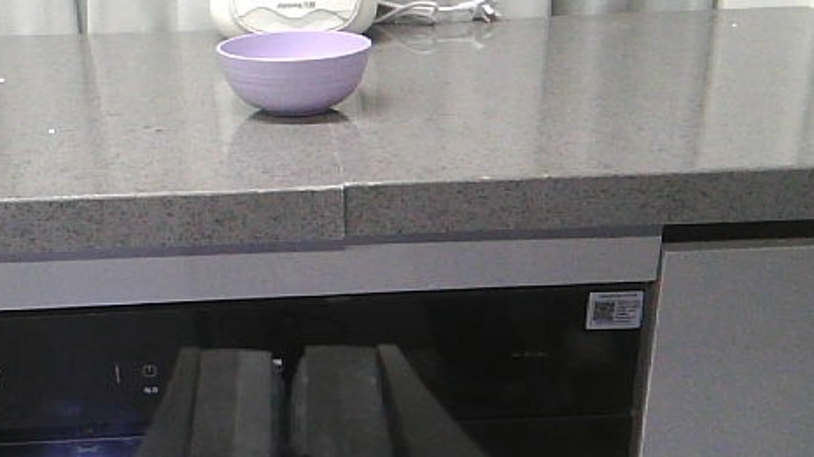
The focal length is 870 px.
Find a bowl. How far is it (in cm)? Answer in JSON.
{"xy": [284, 72], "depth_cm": 70.0}
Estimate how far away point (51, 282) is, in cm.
61.4
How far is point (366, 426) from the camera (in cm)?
9.6
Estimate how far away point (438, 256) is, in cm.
61.4
